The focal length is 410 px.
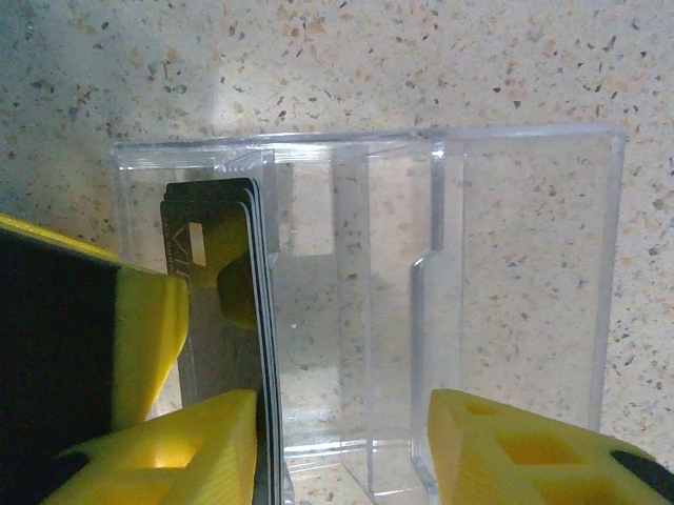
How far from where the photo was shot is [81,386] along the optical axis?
0.212 ft

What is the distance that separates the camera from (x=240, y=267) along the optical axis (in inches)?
3.55

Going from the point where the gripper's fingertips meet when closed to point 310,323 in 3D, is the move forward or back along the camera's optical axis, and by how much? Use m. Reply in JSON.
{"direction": "forward", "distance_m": 0.050}

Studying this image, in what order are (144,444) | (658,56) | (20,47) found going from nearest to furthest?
1. (144,444)
2. (20,47)
3. (658,56)

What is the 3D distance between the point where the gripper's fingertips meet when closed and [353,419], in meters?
0.06

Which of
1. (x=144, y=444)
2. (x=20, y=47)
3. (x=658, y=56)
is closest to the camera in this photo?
(x=144, y=444)

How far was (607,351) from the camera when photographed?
0.16m

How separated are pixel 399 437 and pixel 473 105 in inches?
4.77

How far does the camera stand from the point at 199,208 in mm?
97

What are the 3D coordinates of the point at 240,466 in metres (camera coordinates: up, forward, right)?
(-0.039, 0.077, -0.018)

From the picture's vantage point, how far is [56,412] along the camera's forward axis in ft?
0.20

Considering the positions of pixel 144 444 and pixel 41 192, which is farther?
pixel 41 192

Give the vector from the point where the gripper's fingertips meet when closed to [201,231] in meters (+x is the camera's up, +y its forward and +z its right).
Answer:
(0.041, 0.006, -0.034)

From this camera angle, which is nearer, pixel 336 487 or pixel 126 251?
pixel 126 251

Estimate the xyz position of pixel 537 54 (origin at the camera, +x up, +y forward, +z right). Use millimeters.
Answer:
(67, 135, 66)

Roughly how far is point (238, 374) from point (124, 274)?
3.9 centimetres

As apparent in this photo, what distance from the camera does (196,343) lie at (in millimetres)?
108

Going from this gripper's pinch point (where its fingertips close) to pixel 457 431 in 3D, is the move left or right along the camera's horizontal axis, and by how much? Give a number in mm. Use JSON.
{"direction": "right", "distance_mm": 19}

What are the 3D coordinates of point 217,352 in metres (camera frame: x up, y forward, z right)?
(-0.024, 0.102, -0.030)

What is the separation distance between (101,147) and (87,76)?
0.069 feet

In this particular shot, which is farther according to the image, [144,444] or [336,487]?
[336,487]

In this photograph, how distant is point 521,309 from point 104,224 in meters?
0.14

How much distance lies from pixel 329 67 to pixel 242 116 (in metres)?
0.03

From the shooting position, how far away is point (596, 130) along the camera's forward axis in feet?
0.47

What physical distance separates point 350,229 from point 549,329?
84 mm

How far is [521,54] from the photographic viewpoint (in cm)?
13.4

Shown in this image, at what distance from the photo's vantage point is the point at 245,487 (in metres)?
0.08
